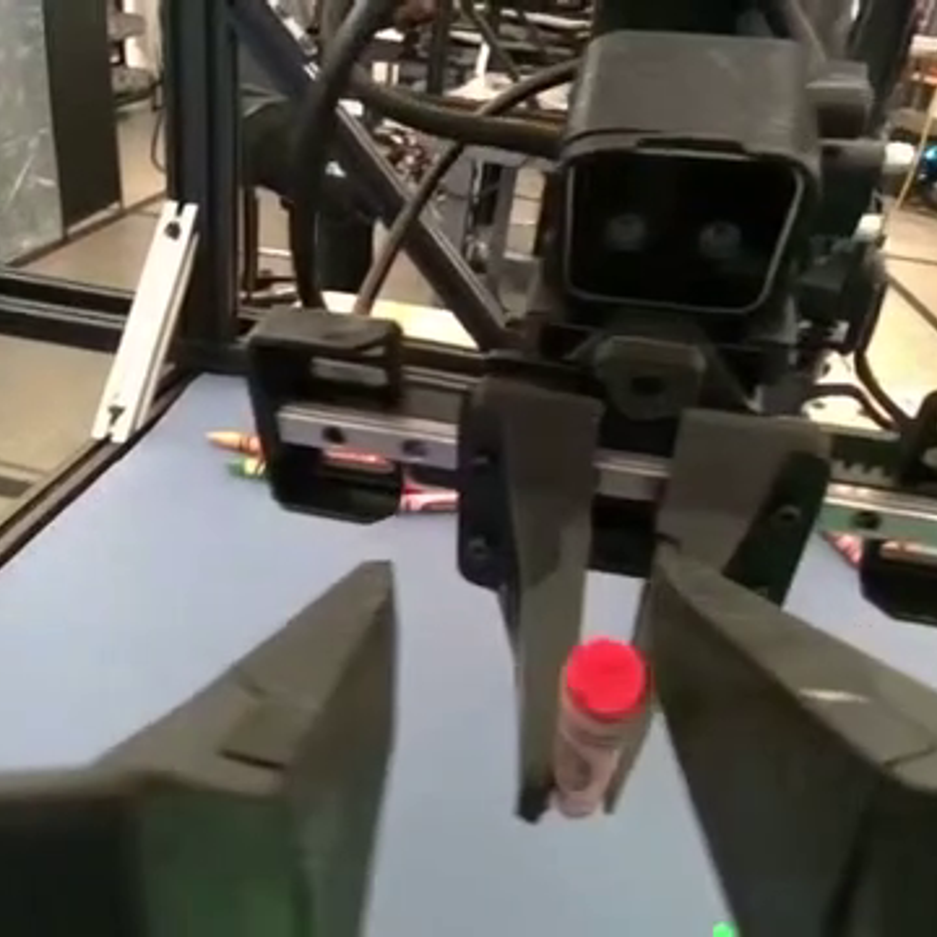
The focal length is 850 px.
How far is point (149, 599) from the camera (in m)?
0.356
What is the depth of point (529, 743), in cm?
14.0
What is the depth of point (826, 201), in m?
0.169
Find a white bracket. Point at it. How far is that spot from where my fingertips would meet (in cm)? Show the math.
Where the fingertips would meet: pixel (520, 610), depth ≈ 10.9 cm
White bracket: pixel (162, 287), depth ≈ 48.9 cm
Ahead = object depth − fingertip depth = 48.9 − 10.9 = 38.0 cm
Right of the fingertips ≈ -17.0 cm
Down from the fingertips ≈ -12.1 cm
Straight-line distance = √(ahead² + right² + down²) = √(38.0² + (-17.0)² + (-12.1)²) = 43.4 cm
